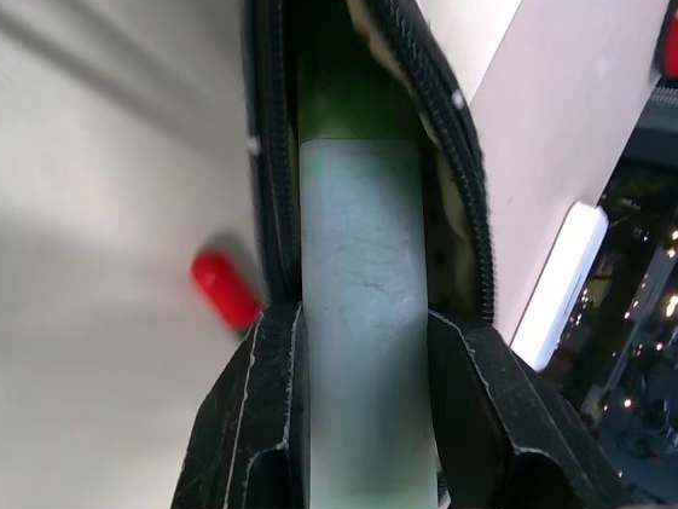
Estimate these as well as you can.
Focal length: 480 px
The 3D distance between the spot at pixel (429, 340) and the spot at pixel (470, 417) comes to 0.022 m.
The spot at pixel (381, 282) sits 0.091 m from the camera.
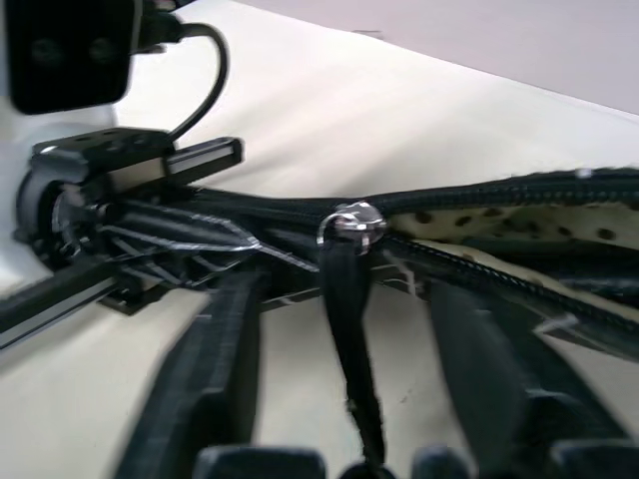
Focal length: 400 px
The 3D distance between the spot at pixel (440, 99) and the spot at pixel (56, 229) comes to 0.259 m.
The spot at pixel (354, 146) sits 0.270 m from the camera.
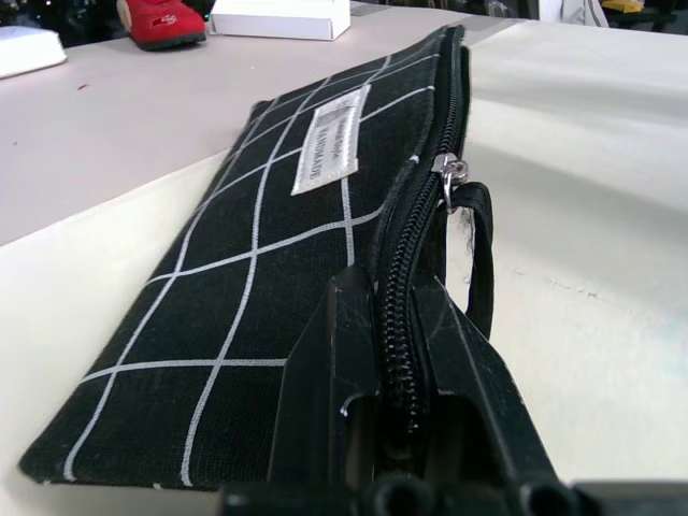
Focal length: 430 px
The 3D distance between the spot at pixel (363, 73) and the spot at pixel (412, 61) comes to 0.038 m.
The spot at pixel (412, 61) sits 0.169 m from the camera.
